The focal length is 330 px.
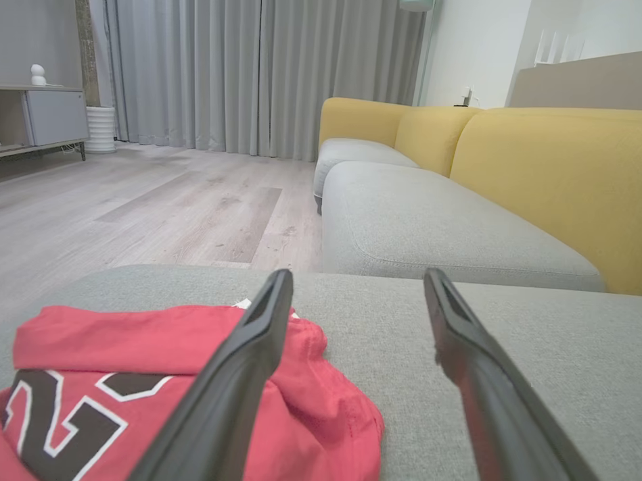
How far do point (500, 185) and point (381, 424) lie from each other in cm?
115.6

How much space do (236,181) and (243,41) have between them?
171.4 centimetres

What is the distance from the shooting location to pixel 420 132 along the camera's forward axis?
6.855ft

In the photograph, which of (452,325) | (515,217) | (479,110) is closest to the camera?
(452,325)

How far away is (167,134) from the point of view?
3.605 meters

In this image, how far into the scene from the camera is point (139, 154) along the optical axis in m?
3.091

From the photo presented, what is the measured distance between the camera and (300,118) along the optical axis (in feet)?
11.700

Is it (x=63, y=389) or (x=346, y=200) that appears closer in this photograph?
(x=63, y=389)

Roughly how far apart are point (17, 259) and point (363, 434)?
141.9 cm

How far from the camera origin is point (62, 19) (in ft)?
8.750

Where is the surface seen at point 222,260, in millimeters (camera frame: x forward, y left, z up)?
(1270, 359, -76)

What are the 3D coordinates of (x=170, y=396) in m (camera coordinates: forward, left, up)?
(0.168, 0.075, -0.078)

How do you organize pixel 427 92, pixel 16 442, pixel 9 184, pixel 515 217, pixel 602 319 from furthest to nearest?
pixel 427 92, pixel 9 184, pixel 515 217, pixel 602 319, pixel 16 442

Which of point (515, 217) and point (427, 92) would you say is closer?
point (515, 217)

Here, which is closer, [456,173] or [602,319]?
[602,319]

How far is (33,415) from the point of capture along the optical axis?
164 mm

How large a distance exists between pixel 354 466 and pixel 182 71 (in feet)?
12.842

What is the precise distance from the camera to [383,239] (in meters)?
0.642

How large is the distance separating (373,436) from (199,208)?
1786 mm

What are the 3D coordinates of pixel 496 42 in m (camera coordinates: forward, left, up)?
(1.821, -1.011, 1.147)

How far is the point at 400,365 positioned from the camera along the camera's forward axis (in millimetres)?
264

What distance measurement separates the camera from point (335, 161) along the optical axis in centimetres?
173.8

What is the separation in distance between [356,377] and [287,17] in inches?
147.32
